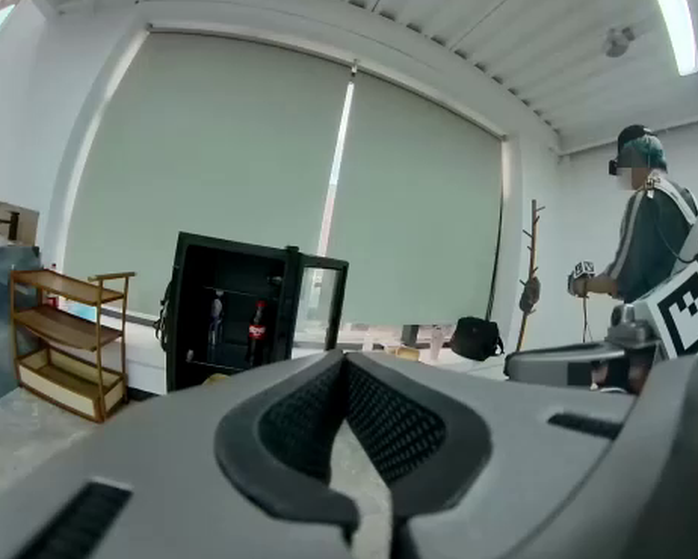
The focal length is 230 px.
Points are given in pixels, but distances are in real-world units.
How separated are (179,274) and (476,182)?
2.372 metres

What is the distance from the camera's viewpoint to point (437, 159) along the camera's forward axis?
1.716m

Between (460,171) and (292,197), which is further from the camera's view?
(460,171)

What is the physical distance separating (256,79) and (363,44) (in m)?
0.886

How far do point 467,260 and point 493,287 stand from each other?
1.665ft

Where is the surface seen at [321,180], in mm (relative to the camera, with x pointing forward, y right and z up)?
(1435, -190, 667)

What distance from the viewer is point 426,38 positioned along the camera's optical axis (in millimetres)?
1183

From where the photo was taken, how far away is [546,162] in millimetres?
2010

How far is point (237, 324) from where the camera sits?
3.209 feet

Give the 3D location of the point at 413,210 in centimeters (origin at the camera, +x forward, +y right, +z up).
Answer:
(169.6, 50.8, 53.2)

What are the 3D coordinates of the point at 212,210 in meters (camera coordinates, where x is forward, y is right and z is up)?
(1.235, -0.849, 0.405)

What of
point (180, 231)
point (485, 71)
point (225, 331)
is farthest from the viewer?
point (485, 71)

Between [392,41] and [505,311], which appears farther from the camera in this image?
[505,311]

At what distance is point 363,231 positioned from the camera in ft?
5.180

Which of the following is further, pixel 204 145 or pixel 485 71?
pixel 485 71

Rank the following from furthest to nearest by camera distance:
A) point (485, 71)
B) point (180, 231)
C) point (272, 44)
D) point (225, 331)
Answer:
point (485, 71)
point (272, 44)
point (225, 331)
point (180, 231)

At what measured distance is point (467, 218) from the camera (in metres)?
1.907

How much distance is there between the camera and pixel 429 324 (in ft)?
6.232

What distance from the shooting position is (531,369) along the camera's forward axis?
171 mm

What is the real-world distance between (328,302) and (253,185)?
2.988 ft

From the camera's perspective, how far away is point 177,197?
114.3cm

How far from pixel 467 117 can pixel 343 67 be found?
4.315 feet

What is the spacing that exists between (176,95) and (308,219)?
1296 millimetres
